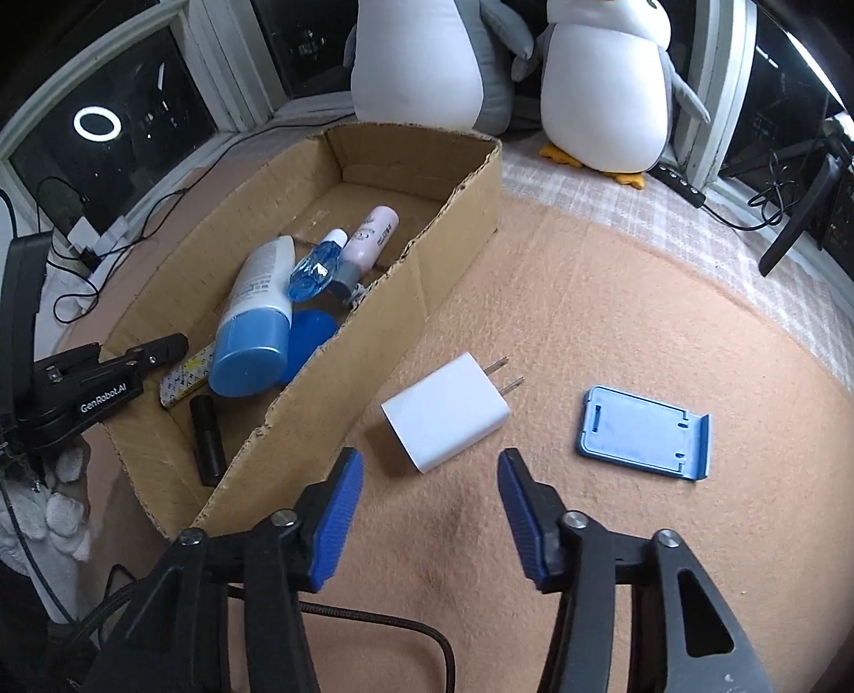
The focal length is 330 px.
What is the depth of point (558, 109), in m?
0.199
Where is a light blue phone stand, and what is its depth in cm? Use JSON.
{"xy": [646, 432], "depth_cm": 13.7}
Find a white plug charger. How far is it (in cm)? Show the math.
Location: (445, 419)
Edge pixels: (437, 370), (479, 439)
Size in the image = sqrt((479 - 437)**2 + (439 - 370)**2) = 81 px
Actual size ~ 3.6 cm
Depth = focal length * actual size / size in the image = 330 * 3.6 / 81 = 14.7 cm
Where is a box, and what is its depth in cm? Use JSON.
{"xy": [373, 331], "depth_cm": 12.9}
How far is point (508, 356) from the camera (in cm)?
16.9
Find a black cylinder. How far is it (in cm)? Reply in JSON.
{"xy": [208, 436], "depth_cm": 15.1}
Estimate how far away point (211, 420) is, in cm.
15.8
